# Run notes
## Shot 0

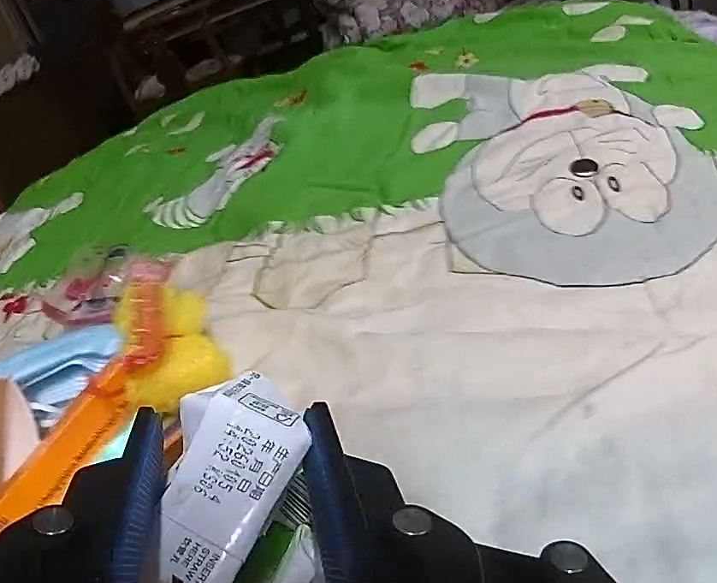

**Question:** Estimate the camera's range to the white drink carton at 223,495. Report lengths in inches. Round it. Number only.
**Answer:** 4

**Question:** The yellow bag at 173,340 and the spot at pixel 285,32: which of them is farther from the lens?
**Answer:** spot at pixel 285,32

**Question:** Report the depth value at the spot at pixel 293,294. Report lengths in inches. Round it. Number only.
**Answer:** 9

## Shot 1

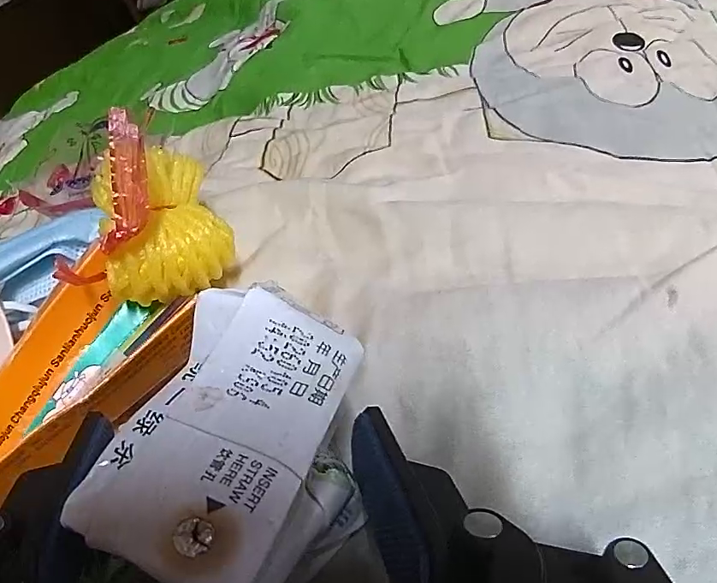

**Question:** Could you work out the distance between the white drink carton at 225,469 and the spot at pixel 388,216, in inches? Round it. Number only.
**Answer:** 4

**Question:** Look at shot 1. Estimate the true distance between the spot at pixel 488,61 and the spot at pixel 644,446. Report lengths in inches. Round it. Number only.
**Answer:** 7

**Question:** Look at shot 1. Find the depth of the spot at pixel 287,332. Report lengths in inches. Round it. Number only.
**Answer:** 5

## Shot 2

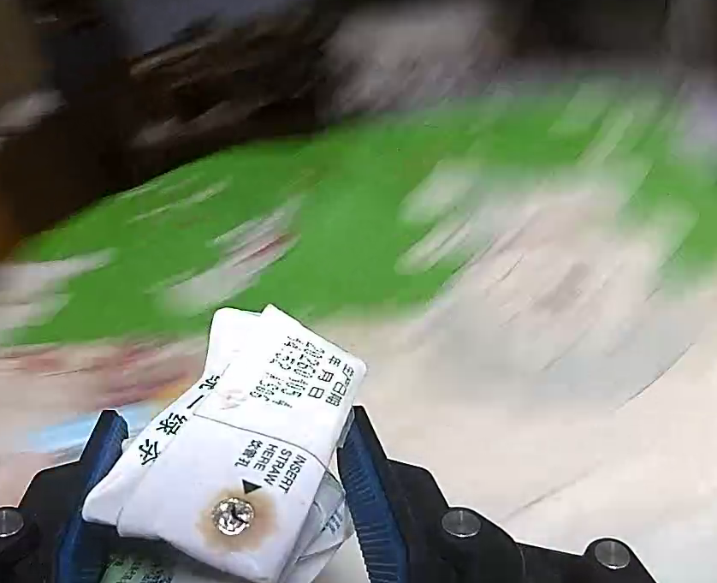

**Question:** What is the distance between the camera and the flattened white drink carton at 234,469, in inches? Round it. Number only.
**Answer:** 3

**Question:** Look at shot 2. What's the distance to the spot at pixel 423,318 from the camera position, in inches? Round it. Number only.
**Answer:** 12

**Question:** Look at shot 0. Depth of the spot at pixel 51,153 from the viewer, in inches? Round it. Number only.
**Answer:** 41

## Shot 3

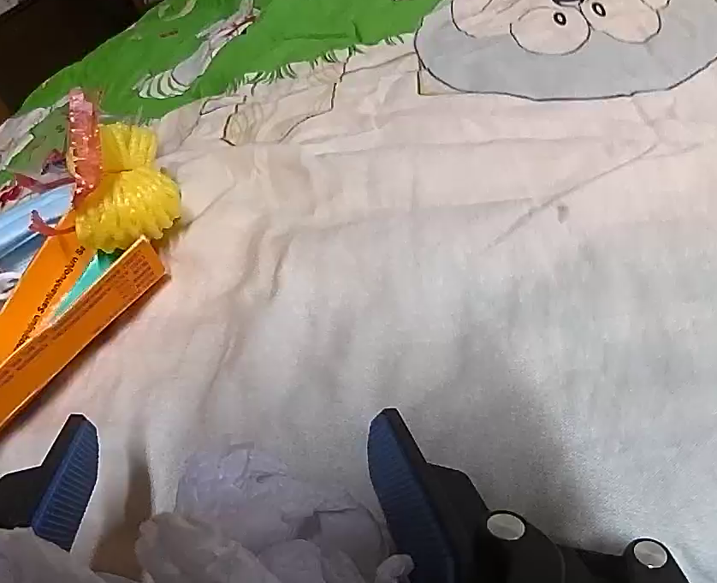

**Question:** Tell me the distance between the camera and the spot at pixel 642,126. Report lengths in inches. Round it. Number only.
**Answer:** 6

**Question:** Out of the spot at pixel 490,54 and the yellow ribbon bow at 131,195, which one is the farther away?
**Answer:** spot at pixel 490,54

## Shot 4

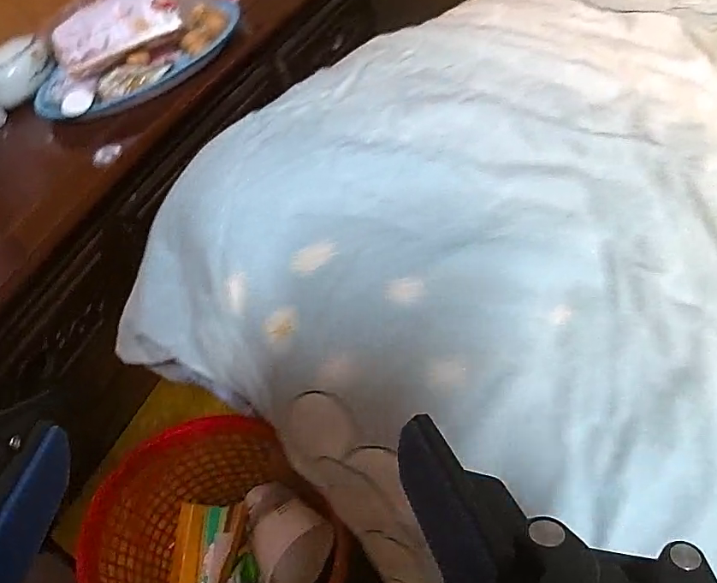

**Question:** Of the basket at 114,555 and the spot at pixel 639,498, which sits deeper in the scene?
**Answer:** basket at 114,555

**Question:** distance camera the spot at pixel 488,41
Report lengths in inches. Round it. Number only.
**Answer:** 12

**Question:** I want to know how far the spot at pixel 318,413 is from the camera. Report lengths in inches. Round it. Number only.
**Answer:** 8

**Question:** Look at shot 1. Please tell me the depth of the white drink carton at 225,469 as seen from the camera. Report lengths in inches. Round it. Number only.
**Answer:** 3

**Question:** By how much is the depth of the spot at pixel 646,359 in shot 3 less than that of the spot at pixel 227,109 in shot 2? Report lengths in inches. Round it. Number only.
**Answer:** 65

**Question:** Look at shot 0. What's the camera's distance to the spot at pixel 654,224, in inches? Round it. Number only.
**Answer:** 8

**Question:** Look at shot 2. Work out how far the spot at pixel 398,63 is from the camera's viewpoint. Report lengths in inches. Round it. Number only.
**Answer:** 66

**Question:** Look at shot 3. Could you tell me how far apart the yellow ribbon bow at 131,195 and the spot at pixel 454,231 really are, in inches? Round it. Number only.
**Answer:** 4

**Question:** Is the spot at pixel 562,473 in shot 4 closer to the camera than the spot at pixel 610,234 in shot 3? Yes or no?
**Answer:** No

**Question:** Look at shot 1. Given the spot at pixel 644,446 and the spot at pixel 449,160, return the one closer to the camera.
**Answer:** spot at pixel 644,446

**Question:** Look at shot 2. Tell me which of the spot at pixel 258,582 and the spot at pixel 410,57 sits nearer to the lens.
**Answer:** spot at pixel 258,582

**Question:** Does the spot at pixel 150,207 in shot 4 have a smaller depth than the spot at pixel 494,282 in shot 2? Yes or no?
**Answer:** No

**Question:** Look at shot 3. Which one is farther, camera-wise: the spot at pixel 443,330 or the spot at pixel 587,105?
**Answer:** spot at pixel 587,105

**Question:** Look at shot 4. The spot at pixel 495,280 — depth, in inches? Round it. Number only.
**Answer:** 8

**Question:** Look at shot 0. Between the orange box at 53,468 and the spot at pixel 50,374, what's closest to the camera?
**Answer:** orange box at 53,468

